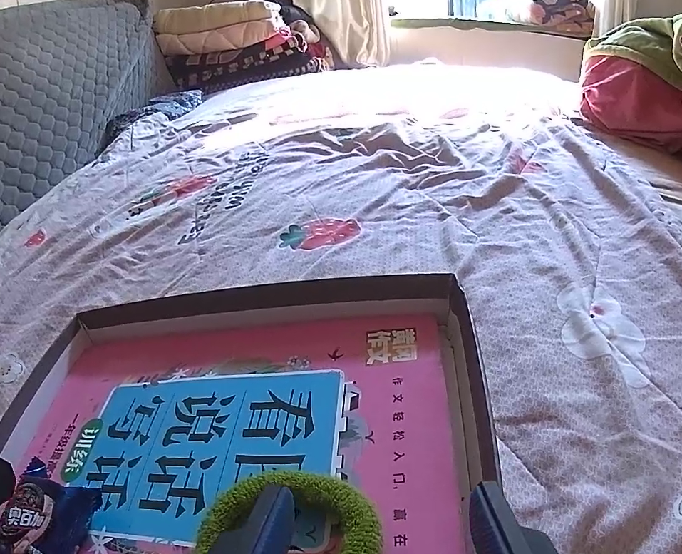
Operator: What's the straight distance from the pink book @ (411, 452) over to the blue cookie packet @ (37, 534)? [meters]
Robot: about 0.195 meters
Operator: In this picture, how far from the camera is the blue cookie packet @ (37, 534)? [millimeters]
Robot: about 148 millimeters
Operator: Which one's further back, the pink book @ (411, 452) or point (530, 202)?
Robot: point (530, 202)
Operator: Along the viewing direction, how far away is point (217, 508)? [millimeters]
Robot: about 160 millimeters
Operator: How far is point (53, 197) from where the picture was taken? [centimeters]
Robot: about 69.3 centimeters
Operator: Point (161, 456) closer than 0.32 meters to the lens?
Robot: yes
